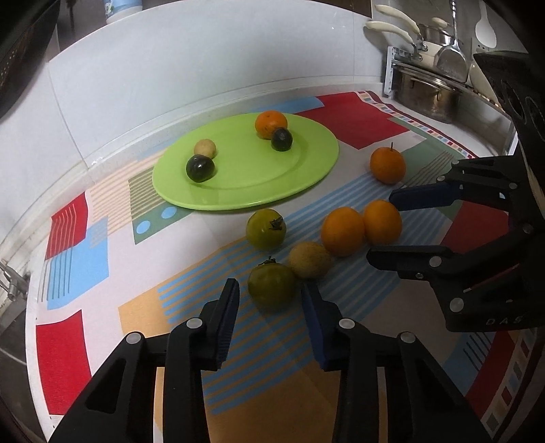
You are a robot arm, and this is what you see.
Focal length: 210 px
depth at the green plate @ <307, 160> = 20.7 centimetres
the patterned cloth @ <358, 123> vs the small tan fruit @ <205, 148> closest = The small tan fruit
camera-to-stemmed orange @ <387, 164> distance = 17.2 centimetres
camera distance point <114, 194> minus point <437, 211> = 6.4 centimetres
point <366, 64> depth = 36.8 centimetres
